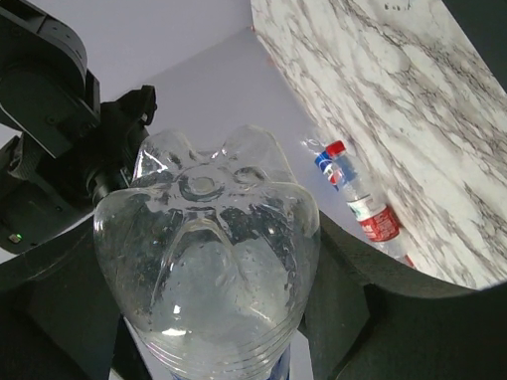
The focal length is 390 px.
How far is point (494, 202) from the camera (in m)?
0.393
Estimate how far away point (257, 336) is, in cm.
11.0
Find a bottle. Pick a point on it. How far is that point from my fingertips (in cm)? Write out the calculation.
Where the fingertips would meet: pixel (214, 208), depth ≈ 14.9 cm
Bottle: pixel (375, 216), depth ≈ 65.6 cm
Ahead = object depth − fingertip depth = 65.6 − 14.9 = 50.7 cm
Right of the fingertips ≈ 24.9 cm
Down from the fingertips ≈ 7.8 cm
Total distance = √(ahead² + right² + down²) = √(50.7² + 24.9² + 7.8²) = 57.0 cm
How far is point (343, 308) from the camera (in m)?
0.085
